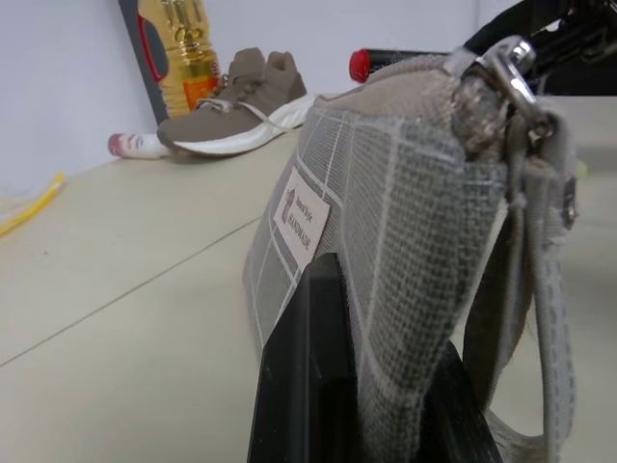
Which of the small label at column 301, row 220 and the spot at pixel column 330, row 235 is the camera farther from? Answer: Between the spot at pixel column 330, row 235 and the small label at column 301, row 220, the one that lies farther from the camera is the small label at column 301, row 220.
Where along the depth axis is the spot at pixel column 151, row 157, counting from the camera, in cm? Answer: The distance between the lens and the spot at pixel column 151, row 157 is 56.0 cm.
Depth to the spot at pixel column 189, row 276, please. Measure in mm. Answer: The spot at pixel column 189, row 276 has a depth from the camera of 272 mm.
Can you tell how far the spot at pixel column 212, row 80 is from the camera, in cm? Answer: The depth of the spot at pixel column 212, row 80 is 57.6 cm.
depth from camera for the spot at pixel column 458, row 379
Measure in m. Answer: From the viewpoint of this photo, the spot at pixel column 458, row 379 is 0.063 m away.
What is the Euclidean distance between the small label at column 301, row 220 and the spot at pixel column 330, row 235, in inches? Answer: The 3D distance between the small label at column 301, row 220 and the spot at pixel column 330, row 235 comes to 1.1 in.
